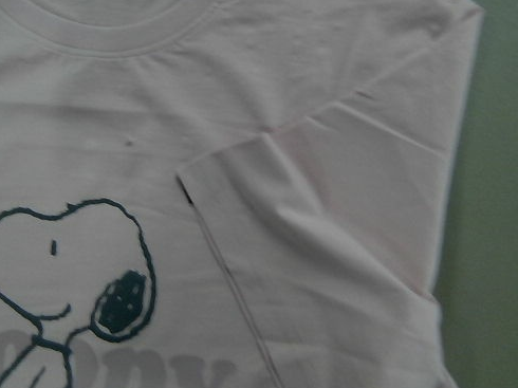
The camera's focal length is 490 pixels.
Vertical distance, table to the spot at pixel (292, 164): 0 inches
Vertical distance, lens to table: 11 inches
